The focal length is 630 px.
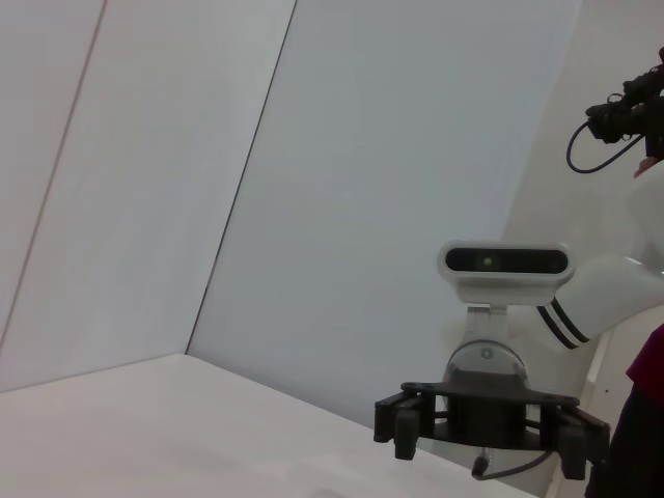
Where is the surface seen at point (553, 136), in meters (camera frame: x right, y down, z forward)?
(0.534, -0.271, 1.489)

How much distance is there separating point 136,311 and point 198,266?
0.137 meters

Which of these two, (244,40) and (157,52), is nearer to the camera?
(157,52)

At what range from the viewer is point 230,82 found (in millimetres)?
827

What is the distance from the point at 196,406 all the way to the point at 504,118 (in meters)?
0.551

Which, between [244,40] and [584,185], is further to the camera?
[584,185]

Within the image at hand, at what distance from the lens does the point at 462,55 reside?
2.853 feet

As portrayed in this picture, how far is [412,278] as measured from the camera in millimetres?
891

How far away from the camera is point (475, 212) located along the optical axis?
87.8cm

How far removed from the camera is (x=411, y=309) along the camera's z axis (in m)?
0.892

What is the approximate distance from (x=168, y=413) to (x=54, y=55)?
1.251 feet

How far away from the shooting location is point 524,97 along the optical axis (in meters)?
0.863

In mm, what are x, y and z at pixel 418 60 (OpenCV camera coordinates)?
(129, -265, 879)

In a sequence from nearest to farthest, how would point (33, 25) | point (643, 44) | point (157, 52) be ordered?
point (33, 25) < point (157, 52) < point (643, 44)

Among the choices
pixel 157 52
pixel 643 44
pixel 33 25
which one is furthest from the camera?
pixel 643 44

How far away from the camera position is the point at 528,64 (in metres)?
0.859

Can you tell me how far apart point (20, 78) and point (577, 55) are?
128.6 centimetres

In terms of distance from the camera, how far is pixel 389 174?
89.3cm

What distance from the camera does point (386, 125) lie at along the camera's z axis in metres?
0.890

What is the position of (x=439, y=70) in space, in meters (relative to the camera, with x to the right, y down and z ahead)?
(0.157, -0.251, 0.875)

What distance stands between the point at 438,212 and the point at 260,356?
0.330 meters

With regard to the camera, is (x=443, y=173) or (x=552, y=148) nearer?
(x=443, y=173)

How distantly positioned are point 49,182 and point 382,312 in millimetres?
485
